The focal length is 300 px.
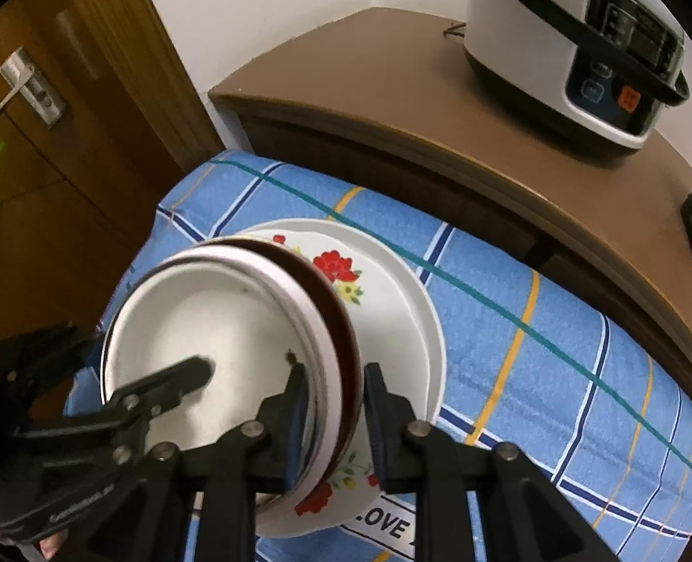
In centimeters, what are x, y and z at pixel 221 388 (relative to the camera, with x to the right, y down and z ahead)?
(-6.7, 5.8, 14.1)

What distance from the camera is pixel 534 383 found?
0.16 metres

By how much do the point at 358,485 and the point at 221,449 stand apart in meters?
0.09

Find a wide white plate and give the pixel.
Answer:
[421, 316]

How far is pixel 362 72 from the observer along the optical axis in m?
0.24

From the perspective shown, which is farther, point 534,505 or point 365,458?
point 365,458

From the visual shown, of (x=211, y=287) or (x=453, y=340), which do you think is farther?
(x=453, y=340)

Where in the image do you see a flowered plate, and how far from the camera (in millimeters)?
[336,263], 169 millimeters

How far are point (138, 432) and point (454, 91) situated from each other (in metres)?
0.33

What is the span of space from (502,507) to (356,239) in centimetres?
18.1

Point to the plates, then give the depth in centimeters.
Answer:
(397,339), 15.1 centimeters

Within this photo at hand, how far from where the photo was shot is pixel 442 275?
196 millimetres

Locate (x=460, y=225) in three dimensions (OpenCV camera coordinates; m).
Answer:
(0.101, -0.050, 0.244)

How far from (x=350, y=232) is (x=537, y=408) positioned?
0.589 feet

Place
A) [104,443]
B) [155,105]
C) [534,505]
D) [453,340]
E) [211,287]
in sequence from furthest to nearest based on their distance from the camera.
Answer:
[155,105] → [453,340] → [211,287] → [104,443] → [534,505]

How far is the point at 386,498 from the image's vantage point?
0.14 m

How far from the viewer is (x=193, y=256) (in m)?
0.11

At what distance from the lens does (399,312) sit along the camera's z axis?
154 mm

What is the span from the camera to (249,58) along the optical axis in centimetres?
27.8

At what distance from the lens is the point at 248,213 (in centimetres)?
23.0

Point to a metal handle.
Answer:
(26, 77)
